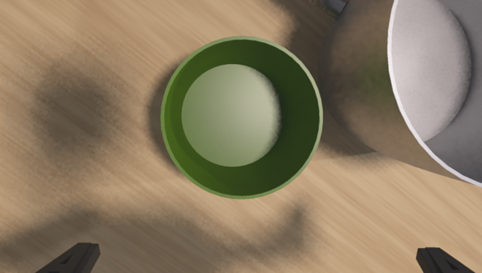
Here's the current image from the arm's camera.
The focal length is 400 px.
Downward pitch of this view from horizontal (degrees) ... 82
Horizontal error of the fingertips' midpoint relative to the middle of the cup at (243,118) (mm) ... 40
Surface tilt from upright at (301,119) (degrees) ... 6
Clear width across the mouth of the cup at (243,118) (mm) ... 62
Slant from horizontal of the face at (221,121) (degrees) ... 0
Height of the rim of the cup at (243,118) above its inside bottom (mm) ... 46
